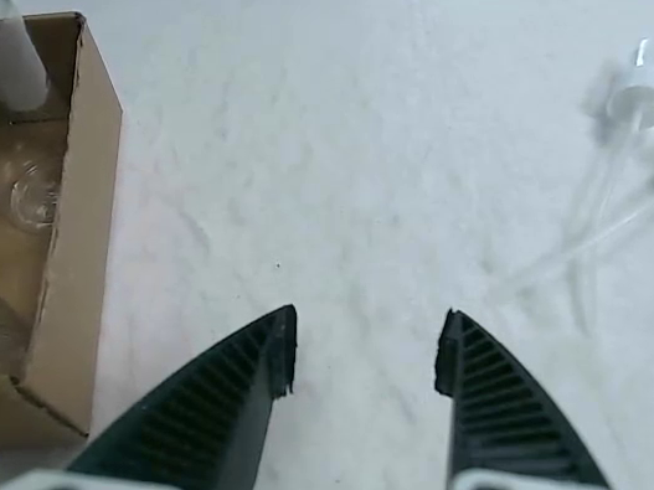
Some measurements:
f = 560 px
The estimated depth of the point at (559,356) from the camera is 208 mm.
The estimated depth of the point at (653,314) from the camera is 217 mm.
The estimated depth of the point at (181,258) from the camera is 236 mm.
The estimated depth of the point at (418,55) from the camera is 306 mm.
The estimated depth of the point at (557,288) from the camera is 223 mm.
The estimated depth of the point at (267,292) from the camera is 226 mm.
